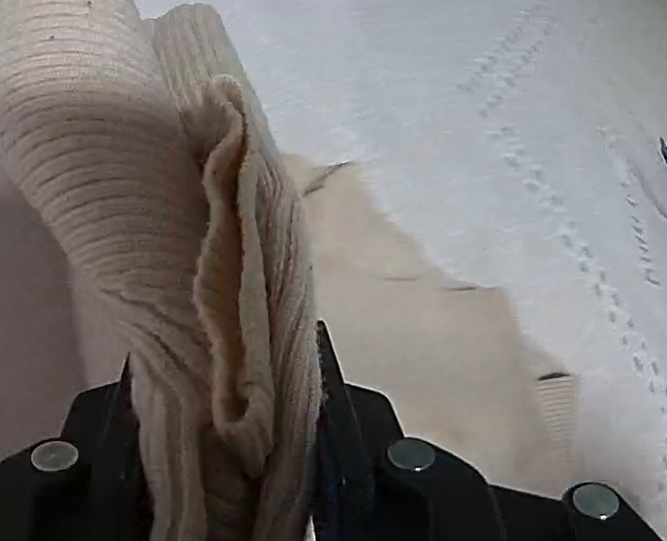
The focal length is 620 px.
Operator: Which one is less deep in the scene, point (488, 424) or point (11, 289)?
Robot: The nearer one is point (11, 289).
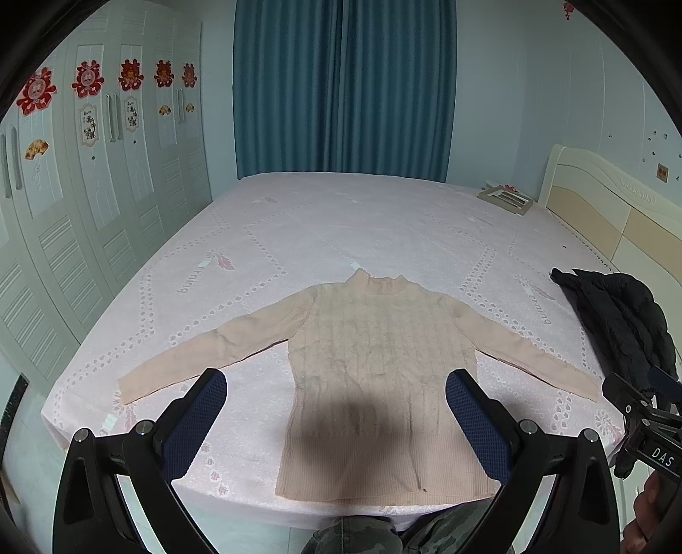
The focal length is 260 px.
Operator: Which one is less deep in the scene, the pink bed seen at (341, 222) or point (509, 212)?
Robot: The nearer one is the pink bed seen at (341, 222).
